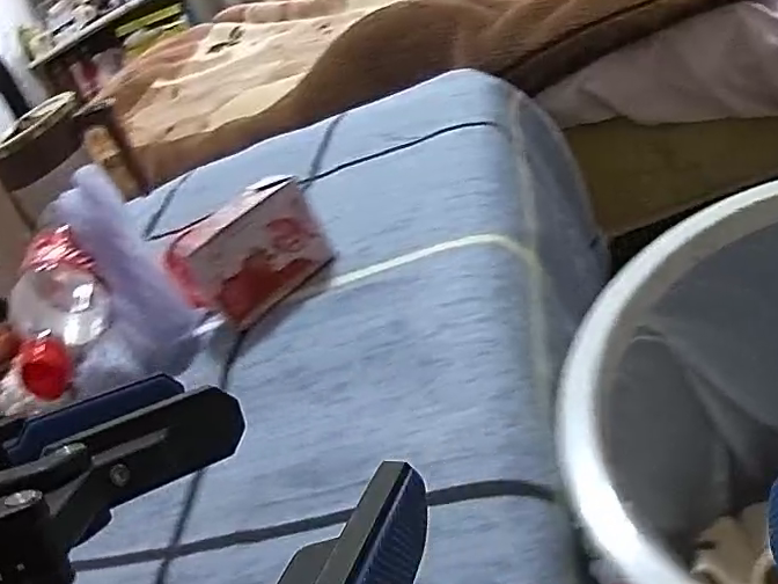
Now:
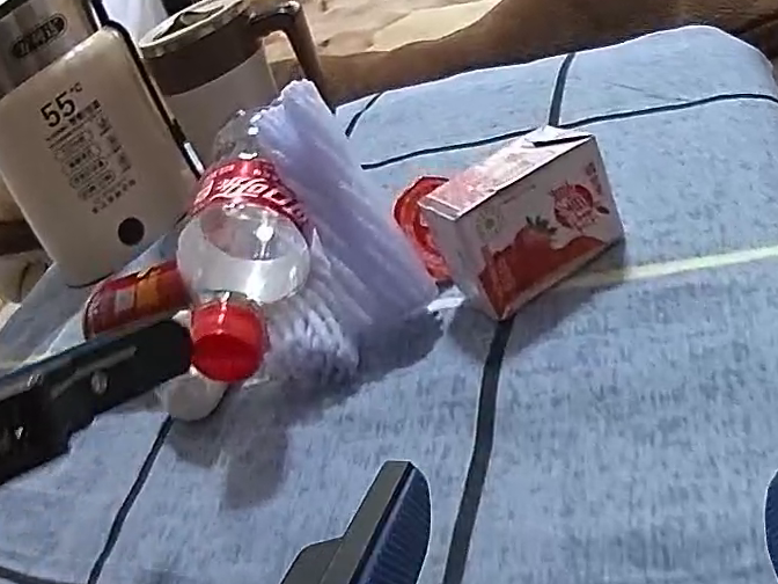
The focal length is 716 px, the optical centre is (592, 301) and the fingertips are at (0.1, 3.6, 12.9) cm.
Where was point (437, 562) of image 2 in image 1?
[176, 506]
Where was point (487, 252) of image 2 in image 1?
[221, 278]
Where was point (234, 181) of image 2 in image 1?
[46, 248]
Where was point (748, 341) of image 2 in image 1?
[403, 318]
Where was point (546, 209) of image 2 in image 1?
[264, 240]
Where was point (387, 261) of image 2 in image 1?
[154, 295]
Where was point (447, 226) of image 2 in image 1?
[194, 263]
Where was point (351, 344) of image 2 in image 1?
[139, 364]
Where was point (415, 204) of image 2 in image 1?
[175, 251]
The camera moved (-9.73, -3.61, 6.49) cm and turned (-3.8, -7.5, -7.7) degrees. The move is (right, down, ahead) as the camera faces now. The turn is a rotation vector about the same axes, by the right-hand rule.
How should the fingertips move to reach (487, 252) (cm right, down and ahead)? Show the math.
In image 1: (221, 278)
Lens distortion: too large to triangulate
Depth by eye ≈ 27.6 cm
Right of the camera = (x - centre x) * depth / focal length = (487 - 592) * 27.6 / 716 = -4.0 cm
Down from the camera = (y - centre y) * depth / focal length = (252 - 301) * 27.6 / 716 = -1.9 cm
From the fingertips = (right, down, depth) - fingertips = (-4.0, -1.9, 27.6) - (0.1, 3.6, 12.9) = (-4.1, -5.5, 14.7) cm
Would the fingertips close on that exact spot? no
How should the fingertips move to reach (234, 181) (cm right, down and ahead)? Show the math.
In image 1: (46, 248)
Lens distortion: too large to triangulate
Depth by eye ≈ 27.3 cm
Right of the camera ≈ -15.2 cm
Down from the camera ≈ -5.1 cm
From the fingertips = (right, down, depth) - fingertips = (-15.2, -5.1, 27.3) - (0.1, 3.6, 12.9) = (-15.3, -8.7, 14.4) cm
Would the fingertips close on that exact spot? no
